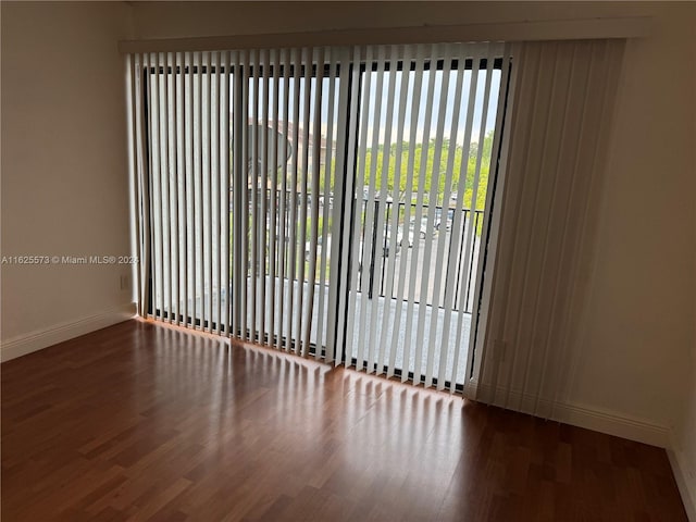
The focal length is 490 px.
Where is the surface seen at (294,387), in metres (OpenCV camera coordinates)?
(-0.34, 0.80, 3.14)

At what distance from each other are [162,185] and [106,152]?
467 millimetres

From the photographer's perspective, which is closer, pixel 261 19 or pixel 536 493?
pixel 536 493

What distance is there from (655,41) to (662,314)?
1.38 m

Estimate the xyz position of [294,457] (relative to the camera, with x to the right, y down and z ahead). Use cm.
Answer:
(-26, 96, 242)

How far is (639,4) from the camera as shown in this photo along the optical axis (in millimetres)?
2430

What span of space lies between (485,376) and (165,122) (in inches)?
115

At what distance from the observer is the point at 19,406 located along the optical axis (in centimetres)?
274

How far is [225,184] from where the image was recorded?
143 inches

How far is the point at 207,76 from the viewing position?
350 centimetres

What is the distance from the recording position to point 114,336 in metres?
3.79

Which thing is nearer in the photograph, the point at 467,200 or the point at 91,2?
the point at 467,200

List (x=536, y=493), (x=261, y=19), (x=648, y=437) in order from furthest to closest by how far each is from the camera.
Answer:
(x=261, y=19)
(x=648, y=437)
(x=536, y=493)

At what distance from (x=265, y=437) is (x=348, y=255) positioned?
1301 mm

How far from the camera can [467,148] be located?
2.81 m

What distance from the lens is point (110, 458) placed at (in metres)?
2.32

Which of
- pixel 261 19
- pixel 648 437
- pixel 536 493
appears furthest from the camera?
pixel 261 19

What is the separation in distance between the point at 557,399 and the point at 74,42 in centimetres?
390

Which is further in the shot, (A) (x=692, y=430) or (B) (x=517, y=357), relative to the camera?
(B) (x=517, y=357)

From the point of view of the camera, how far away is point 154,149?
386 cm

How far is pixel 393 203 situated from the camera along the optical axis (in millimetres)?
3072

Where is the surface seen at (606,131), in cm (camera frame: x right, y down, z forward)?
(131, -66, 251)

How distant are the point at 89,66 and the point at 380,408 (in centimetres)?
310
